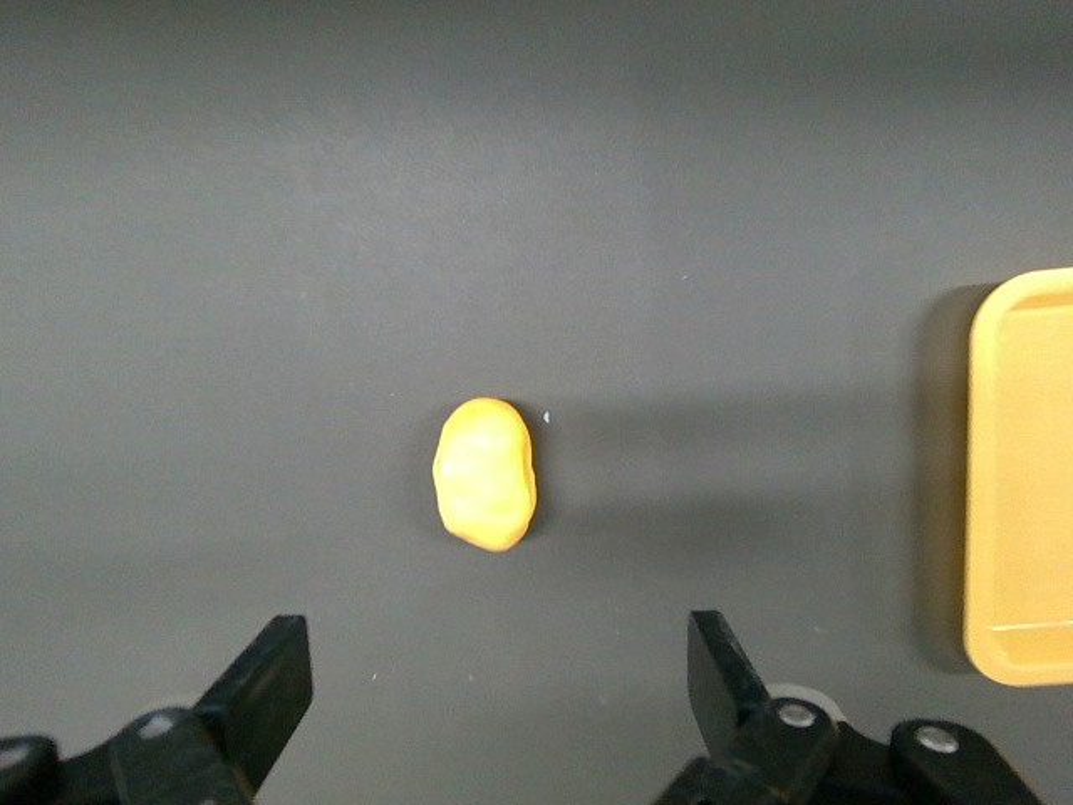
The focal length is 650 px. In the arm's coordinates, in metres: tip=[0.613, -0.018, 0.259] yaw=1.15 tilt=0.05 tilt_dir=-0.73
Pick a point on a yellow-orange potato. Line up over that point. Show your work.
Yellow-orange potato: pixel (488, 475)
Where the gripper would land: (530, 462)
Error right in the image ≈ -0.024 m
Error up in the image ≈ -0.004 m
Image right, in the arm's axes = (cos(yaw), sin(yaw)) = (cos(1.15), sin(1.15)) = (0.408, 0.913)
Image up, in the arm's axes = (-sin(yaw), cos(yaw)) = (-0.913, 0.408)
Move = error right × image right + error up × image up = -0.024 × (0.408, 0.913) + (-0.004) × (-0.913, 0.408) = (-0.006, -0.024) m
New position = tip + move = (0.613, -0.018) + (-0.006, -0.024) = (0.607, -0.042) m
Length of the move = √((-0.006)² + (-0.024)²) = 0.025 m
Already lined up (within 0.02 m)? 0.025 ≥ 0.02, so no
